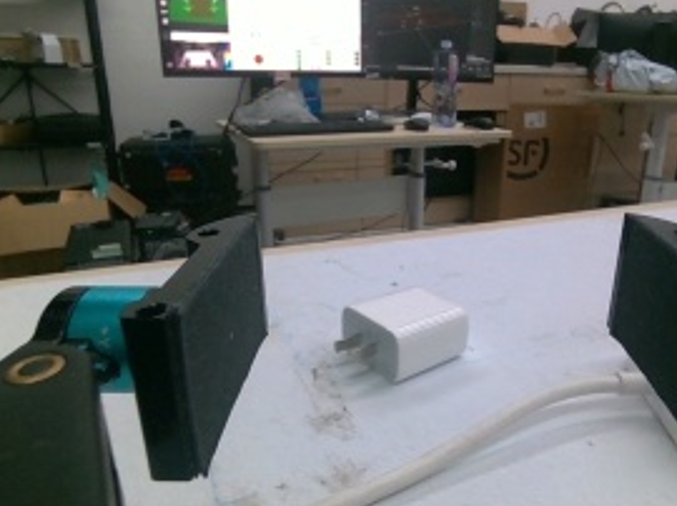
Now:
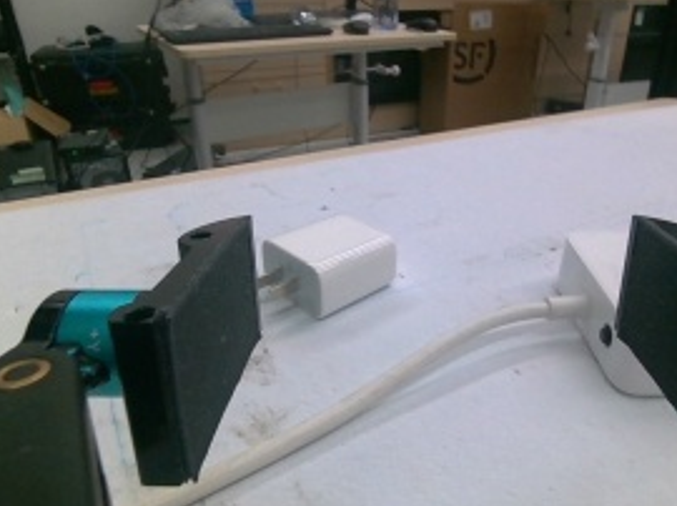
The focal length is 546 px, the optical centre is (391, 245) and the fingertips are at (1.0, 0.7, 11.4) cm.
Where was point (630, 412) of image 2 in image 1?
out of view
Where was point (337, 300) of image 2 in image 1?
[413, 366]
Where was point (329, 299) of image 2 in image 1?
[405, 364]
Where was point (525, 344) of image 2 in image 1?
[598, 418]
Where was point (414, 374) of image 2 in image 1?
[489, 438]
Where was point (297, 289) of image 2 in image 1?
[374, 353]
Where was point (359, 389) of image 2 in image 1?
[436, 448]
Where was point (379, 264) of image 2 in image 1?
[452, 334]
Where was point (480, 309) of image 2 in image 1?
[550, 381]
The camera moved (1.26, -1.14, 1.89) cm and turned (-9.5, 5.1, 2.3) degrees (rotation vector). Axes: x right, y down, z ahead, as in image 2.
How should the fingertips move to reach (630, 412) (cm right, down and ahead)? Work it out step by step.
Same point in image 1: out of view, so can't triangulate
Estimated depth ≈ 20.3 cm
Right of the camera = (x - centre x) · depth / focal length = (630 - 391) · 20.3 / 546 = 8.9 cm
Down from the camera = (y - centre y) · depth / focal length = (412 - 245) · 20.3 / 546 = 6.2 cm
Offset = (right, down, depth) - fingertips = (8.9, 6.2, 20.3) - (1.0, 0.7, 11.4) = (7.9, 5.5, 8.9) cm
Between the fingers? no
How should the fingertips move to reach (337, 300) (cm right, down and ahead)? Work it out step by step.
Same point in image 1: (413, 366)
Lens distortion: small
Corrected for the turn = (413, 366) rotated by (9.5, -5.1, -2.3) degrees = (367, 274)
Parallax in x = 367 - 337 = 30 px
Pixels from centre = 367 - 391 = -24 px
Depth = (focal length · move right - pixels from centre · move ahead) / parallax = (546 · 1.26 - (-24) · 1.89) / 30 = (687.96 - (-45.36)) / 30 = 733.32 / 30 = 24.4 cm
Right of the camera = (x - centre x) · depth / focal length = (337 - 391) · 24.4 / 546 = -2.4 cm
Down from the camera = (y - centre y) · depth / focal length = (300 - 245) · 24.4 / 546 = 2.5 cm
Offset = (right, down, depth) - fingertips = (-2.4, 2.5, 24.4) - (1.0, 0.7, 11.4) = (-3.4, 1.8, 13.0) cm
Between the fingers? no
